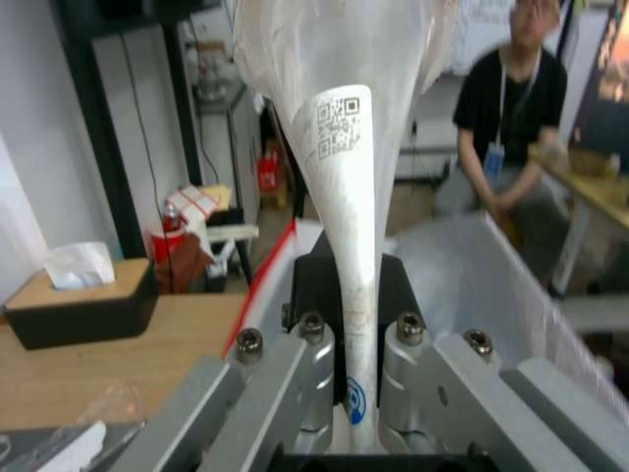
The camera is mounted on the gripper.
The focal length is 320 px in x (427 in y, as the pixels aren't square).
Tell me the distance from the camera to pixel 588,123. Roughly is fine.

0.95 m

What distance is pixel 263,229 from the camera at? Roughly is fine.

2.27 m

For this image, determine the depth of pixel 29,157. Roughly is fine.

0.62 m

From where this photo was taken, how far away is pixel 209,314? Roughly is fine.

0.68 m

Which has more distance from the camera: pixel 409,244 or pixel 231,111?

Pixel 231,111

